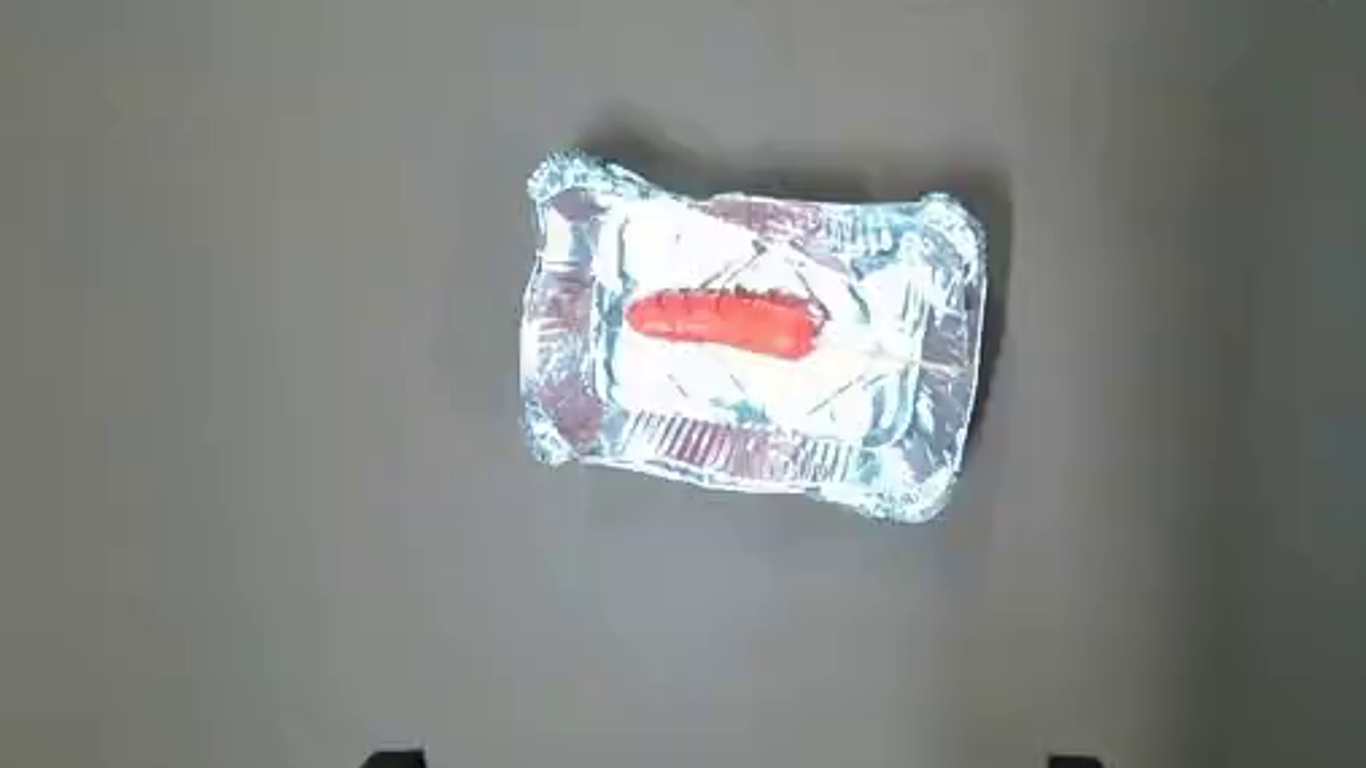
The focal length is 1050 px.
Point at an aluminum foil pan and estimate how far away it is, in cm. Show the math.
Position in the image: (567, 219)
Endpoints: (524, 311), (985, 365)
Size in the image = sqrt((985 - 524)^2 + (365 - 311)^2) = 464 px
Physical size: about 23.3 cm
Distance from the camera = focal length * physical size / size in the image = 1050 * 23.3 / 464 = 52.7 cm
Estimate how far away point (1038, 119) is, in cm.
51.6
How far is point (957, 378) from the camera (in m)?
0.513
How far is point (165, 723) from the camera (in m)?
0.661
